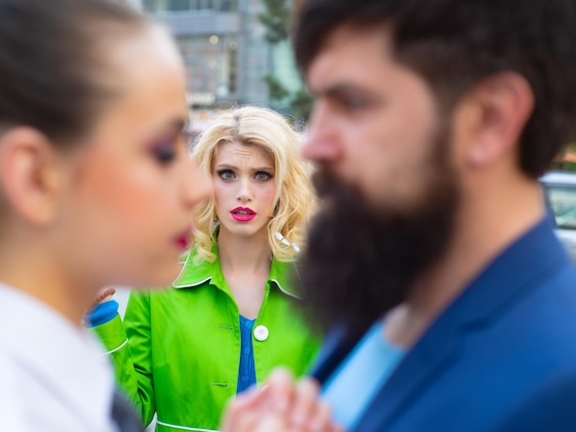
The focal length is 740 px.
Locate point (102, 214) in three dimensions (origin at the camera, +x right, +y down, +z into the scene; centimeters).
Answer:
(-26, 0, 106)

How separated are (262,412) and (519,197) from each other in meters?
0.56

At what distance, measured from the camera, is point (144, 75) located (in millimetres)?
1066

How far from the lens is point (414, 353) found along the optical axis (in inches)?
47.0

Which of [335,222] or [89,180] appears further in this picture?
[335,222]

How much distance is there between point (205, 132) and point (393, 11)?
2.03 meters

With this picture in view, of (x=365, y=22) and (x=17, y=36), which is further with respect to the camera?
(x=365, y=22)

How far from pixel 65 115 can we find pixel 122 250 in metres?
0.21

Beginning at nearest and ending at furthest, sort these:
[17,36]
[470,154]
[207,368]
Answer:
[17,36] → [470,154] → [207,368]

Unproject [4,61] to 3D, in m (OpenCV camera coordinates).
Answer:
(-0.39, -0.21, 1.01)

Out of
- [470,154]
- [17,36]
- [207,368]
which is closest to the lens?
[17,36]

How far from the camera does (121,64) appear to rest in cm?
105

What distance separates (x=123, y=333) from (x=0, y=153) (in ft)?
5.20

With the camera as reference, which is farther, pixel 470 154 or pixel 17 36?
pixel 470 154

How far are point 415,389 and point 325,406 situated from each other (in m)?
0.15

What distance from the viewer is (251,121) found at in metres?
3.06

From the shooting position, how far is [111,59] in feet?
3.43

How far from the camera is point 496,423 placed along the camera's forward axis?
1.02 m

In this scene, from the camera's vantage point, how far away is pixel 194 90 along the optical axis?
130 ft

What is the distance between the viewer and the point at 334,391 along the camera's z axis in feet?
4.57

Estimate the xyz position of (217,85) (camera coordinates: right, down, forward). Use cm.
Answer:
(-376, -700, 3961)

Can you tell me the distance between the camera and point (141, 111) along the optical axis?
1.06 meters

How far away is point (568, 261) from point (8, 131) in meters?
0.88
